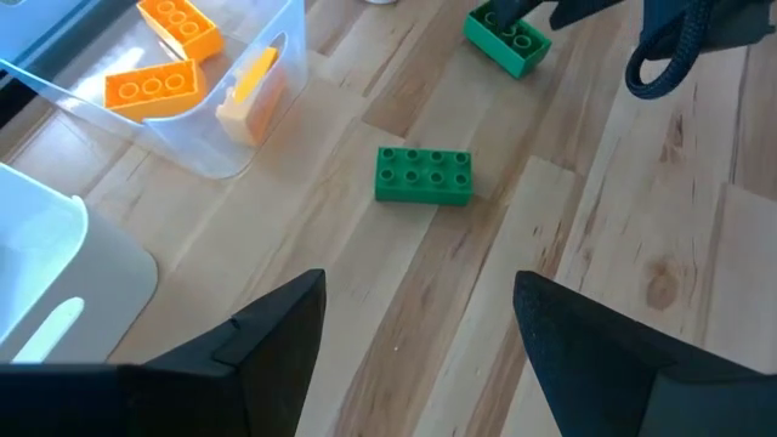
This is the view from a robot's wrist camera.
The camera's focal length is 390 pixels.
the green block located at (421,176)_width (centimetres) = 4
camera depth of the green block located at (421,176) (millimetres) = 262
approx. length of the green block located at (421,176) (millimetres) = 62
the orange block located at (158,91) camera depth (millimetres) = 278
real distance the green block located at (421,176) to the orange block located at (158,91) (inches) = 8
